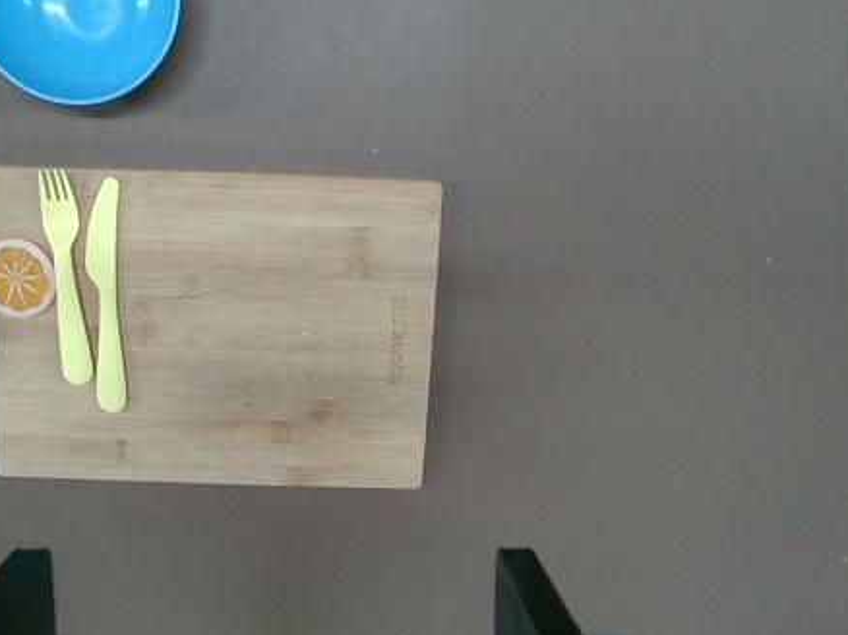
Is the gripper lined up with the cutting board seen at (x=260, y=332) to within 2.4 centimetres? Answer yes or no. no
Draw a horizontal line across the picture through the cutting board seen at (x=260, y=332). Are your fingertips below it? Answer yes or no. yes
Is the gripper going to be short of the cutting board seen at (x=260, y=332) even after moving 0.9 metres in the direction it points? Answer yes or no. no
